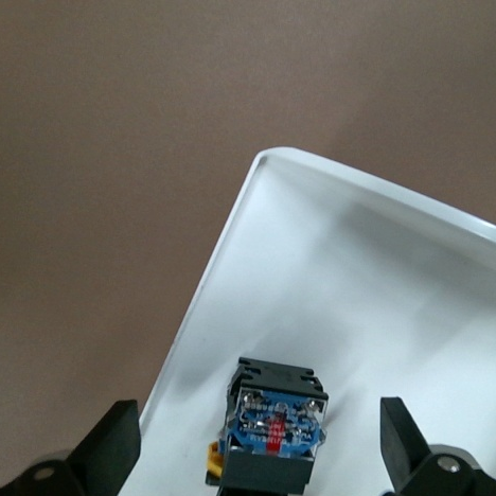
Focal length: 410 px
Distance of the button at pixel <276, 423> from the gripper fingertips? 2.1 centimetres.
